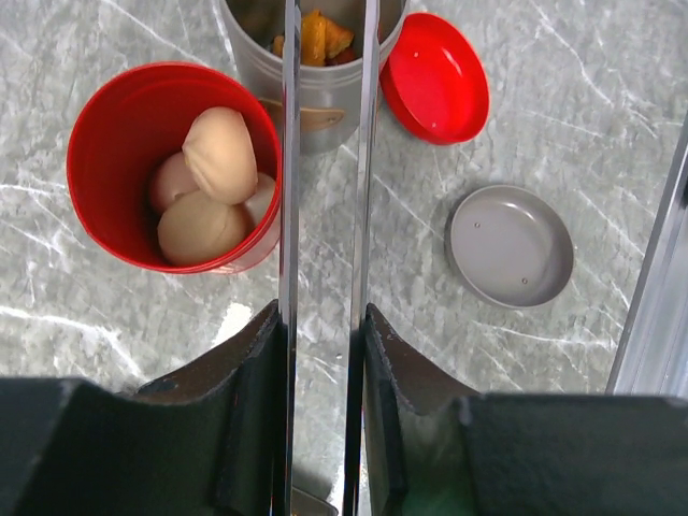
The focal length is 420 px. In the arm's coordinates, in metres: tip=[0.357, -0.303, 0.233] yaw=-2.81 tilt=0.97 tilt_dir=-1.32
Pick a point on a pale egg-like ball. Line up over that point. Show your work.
Pale egg-like ball: pixel (218, 147)
Going straight down, the gripper lands at: (307, 300)
Error right in the image ≈ -0.055 m
Error up in the image ≈ 0.088 m
Image right, in the arm's axes = (cos(yaw), sin(yaw)) = (cos(-2.81), sin(-2.81)) = (-0.946, -0.326)
Image up, in the arm's axes = (-sin(yaw), cos(yaw)) = (0.326, -0.946)
Move = error right × image right + error up × image up = -0.055 × (-0.946, -0.326) + 0.088 × (0.326, -0.946) = (0.081, -0.065) m
New position = tip + move = (0.357, -0.303) + (0.081, -0.065) = (0.438, -0.368) m
Distance to move = √(0.081² + (-0.065)²) = 0.104 m
Lined up before the move (within 0.02 m)? 0.104 ≥ 0.02, so no
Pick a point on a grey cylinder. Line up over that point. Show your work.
Grey cylinder: pixel (330, 88)
Going straight down, the gripper lands at: (307, 300)
Error right in the image ≈ 0.007 m
Error up in the image ≈ 0.120 m
Image right, in the arm's axes = (cos(yaw), sin(yaw)) = (cos(-2.81), sin(-2.81)) = (-0.946, -0.326)
Image up, in the arm's axes = (-sin(yaw), cos(yaw)) = (0.326, -0.946)
Move = error right × image right + error up × image up = 0.007 × (-0.946, -0.326) + 0.120 × (0.326, -0.946) = (0.032, -0.116) m
New position = tip + move = (0.357, -0.303) + (0.032, -0.116) = (0.389, -0.419) m
Distance to move = √(0.032² + (-0.116)²) = 0.120 m
Lined up before the move (within 0.02 m)? 0.120 ≥ 0.02, so no
